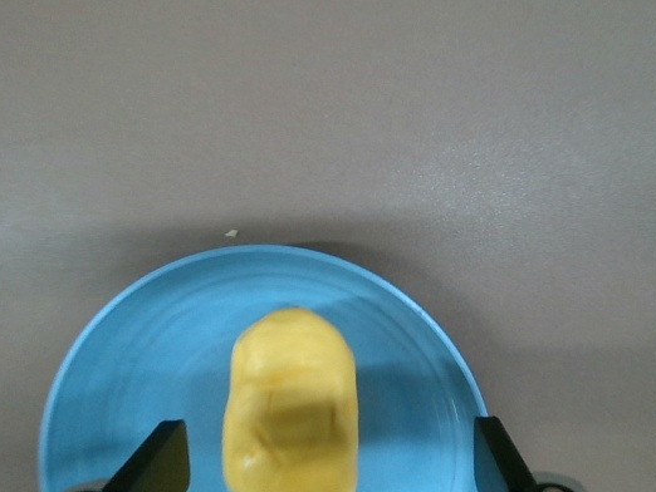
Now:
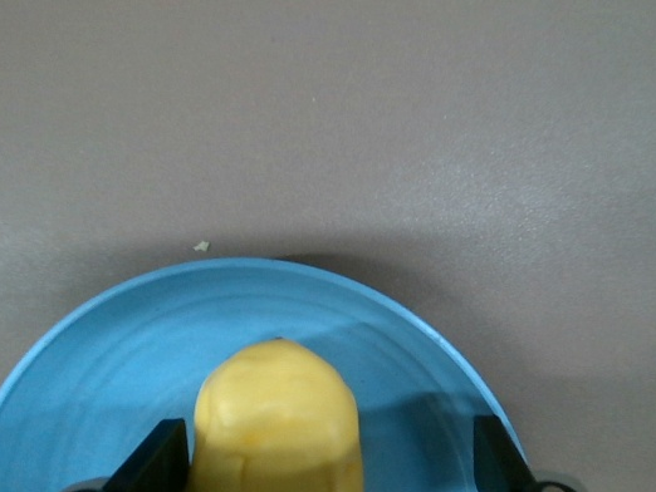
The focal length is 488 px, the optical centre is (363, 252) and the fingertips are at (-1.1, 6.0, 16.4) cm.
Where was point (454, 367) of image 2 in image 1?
[433, 335]
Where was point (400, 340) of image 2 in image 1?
[390, 313]
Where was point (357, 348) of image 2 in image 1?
[356, 318]
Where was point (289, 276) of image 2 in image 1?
[302, 260]
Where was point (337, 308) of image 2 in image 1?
[341, 285]
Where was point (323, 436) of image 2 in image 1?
[329, 378]
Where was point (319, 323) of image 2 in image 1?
[326, 296]
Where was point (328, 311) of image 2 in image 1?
[333, 288]
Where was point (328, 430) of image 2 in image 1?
[333, 374]
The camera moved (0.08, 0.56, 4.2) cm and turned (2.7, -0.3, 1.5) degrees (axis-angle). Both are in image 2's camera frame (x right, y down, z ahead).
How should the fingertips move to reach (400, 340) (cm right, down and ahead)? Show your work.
Match in image 1: (390, 313)
Lens distortion: small
Without the rotation = (390, 313) rotated by (-2.7, 0.3, -1.5) degrees = (395, 336)
Disparity in x = 395 − 400 = -5 px, too small to triangulate
Depth by eye ≈ 16.8 cm
Right of the camera = (x − centre x) × depth / focal length = (400 − 363) × 16.8 / 488 = 1.3 cm
Down from the camera = (y − centre y) × depth / focal length = (340 − 252) × 16.8 / 488 = 3.0 cm
Offset = (right, down, depth) − fingertips = (1.3, 3.0, 16.8) − (-1.1, 6.0, 16.4) = (2.4, -3.0, 0.4) cm
Is that point where the fingertips would close? no
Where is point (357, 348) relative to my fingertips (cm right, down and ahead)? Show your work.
Match in image 1: (356, 318)
Lens distortion: small
Without the rotation = (356, 318) rotated by (-2.7, 0.3, -1.5) degrees = (361, 342)
Disparity in y = 342 − 348 = -6 px, too small to triangulate
Depth by eye ≈ 17.2 cm
Right of the camera = (x − centre x) × depth / focal length = (357 − 363) × 17.2 / 488 = -0.2 cm
Down from the camera = (y − centre y) × depth / focal length = (348 − 252) × 17.2 / 488 = 3.4 cm
Offset = (right, down, depth) − fingertips = (-0.2, 3.4, 17.2) − (-1.1, 6.0, 16.4) = (0.9, -2.6, 0.8) cm
Is that point where the fingertips would close? no
